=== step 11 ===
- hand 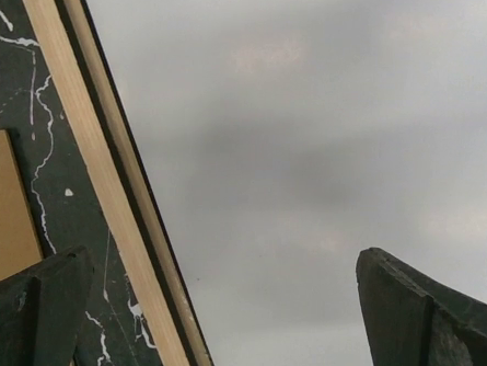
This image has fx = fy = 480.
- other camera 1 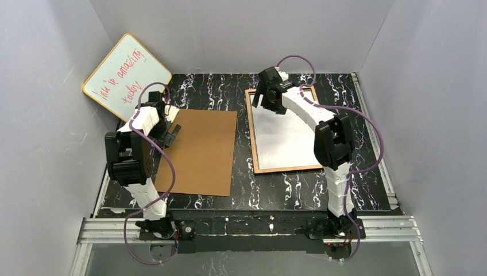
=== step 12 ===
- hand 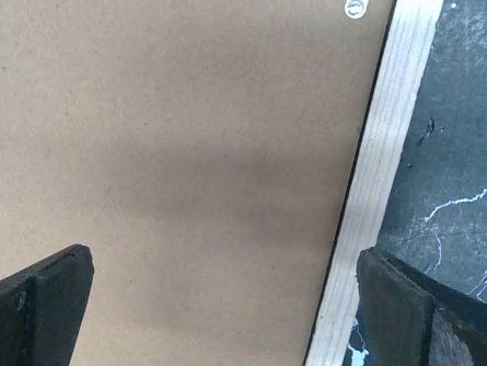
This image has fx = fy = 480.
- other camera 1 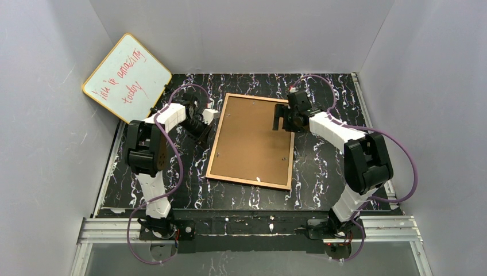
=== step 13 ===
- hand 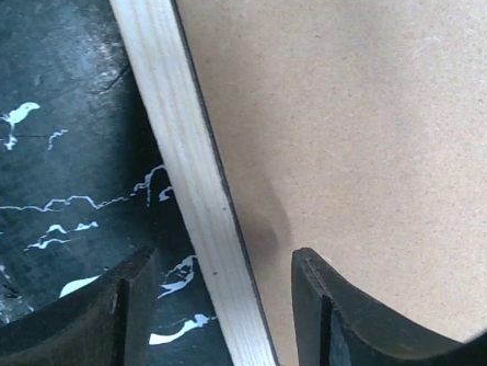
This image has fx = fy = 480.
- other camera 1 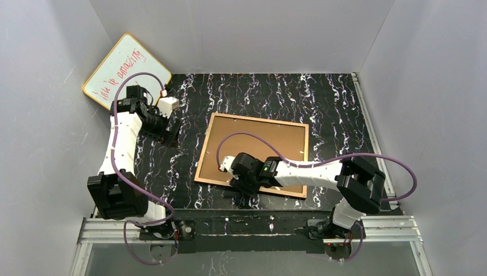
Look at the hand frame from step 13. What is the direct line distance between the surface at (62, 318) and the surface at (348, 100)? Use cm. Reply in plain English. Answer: The surface at (62, 318) and the surface at (348, 100) are 10.2 centimeters apart.
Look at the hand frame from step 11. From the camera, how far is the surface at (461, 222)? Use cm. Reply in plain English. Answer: Looking through the camera, the surface at (461, 222) is about 21.6 centimeters away.
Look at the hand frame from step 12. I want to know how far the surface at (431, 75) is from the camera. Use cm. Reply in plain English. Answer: In camera coordinates, the surface at (431, 75) has a depth of 18.0 centimeters.
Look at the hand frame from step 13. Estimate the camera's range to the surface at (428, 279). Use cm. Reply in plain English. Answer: From the lens, the surface at (428, 279) is about 17.3 centimeters away.
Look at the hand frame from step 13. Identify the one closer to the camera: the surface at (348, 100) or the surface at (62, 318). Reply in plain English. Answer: Comparing the surface at (348, 100) with the surface at (62, 318), the nearer to the camera is the surface at (62, 318).
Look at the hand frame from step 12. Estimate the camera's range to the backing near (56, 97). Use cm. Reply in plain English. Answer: The backing near (56, 97) has a depth from the camera of 21.0 centimeters.
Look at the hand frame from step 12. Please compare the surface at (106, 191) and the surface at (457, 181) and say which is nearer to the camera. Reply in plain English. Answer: Checking the surface at (106, 191) against the surface at (457, 181), the one with less depth is the surface at (457, 181).
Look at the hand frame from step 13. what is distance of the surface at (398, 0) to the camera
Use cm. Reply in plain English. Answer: The surface at (398, 0) lies at roughly 13.6 centimeters from the camera.
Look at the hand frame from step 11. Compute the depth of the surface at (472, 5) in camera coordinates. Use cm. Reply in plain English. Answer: From the lens, the surface at (472, 5) is about 19.2 centimeters away.
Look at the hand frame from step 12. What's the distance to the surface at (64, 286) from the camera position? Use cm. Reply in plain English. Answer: Measured from the camera, the surface at (64, 286) is 12.7 centimeters away.
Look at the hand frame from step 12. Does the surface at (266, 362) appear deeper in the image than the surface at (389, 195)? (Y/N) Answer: Y
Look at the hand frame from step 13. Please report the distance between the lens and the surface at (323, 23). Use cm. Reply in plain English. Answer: The camera depth at the surface at (323, 23) is 13.7 centimeters.
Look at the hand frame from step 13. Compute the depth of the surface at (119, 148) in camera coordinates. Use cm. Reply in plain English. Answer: The surface at (119, 148) lies at roughly 15.7 centimeters from the camera.
